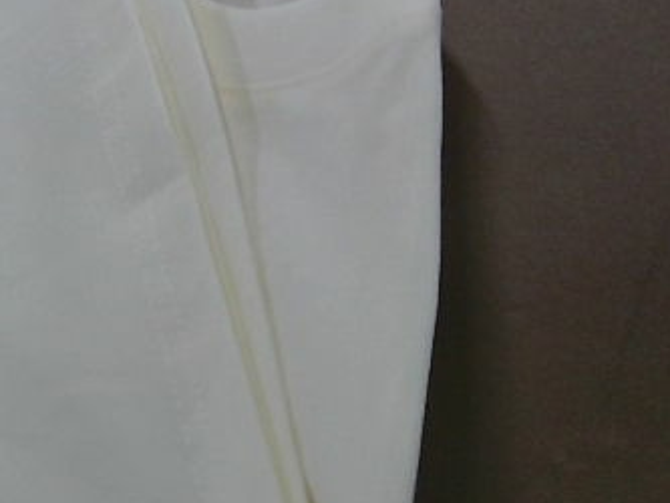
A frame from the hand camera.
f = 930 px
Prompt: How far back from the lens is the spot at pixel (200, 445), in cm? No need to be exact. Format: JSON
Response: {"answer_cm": 24}

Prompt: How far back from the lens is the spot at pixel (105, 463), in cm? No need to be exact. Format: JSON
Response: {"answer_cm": 25}

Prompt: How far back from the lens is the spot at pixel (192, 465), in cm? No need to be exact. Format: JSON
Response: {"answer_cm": 24}

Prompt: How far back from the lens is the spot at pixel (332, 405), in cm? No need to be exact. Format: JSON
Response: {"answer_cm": 21}

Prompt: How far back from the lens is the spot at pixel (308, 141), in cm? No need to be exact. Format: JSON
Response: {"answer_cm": 24}

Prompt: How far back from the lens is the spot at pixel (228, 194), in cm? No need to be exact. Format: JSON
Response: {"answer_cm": 24}

